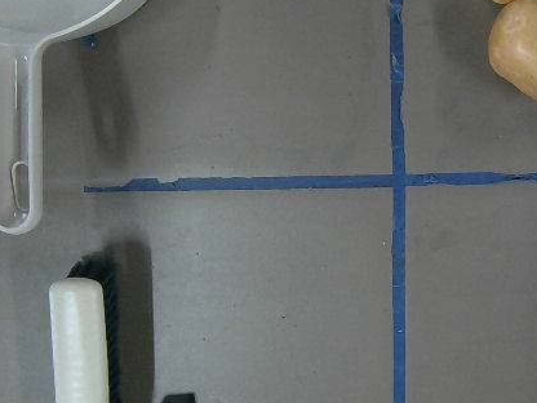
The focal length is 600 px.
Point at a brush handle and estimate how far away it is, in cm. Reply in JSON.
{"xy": [76, 297], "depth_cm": 43.1}
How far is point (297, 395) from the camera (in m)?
0.492
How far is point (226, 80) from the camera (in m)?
0.466
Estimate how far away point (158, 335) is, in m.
0.489
